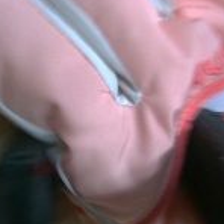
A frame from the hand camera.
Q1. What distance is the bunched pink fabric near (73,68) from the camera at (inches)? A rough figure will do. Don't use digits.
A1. Three inches.

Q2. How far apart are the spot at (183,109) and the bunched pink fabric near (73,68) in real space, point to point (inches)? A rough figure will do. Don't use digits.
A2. One inch.

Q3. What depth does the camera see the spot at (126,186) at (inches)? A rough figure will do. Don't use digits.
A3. Three inches.

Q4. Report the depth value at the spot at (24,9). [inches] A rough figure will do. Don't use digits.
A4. Three inches.

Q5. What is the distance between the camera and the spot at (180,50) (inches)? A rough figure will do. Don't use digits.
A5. Three inches.

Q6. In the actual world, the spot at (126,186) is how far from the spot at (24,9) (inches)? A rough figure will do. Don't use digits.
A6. Two inches.

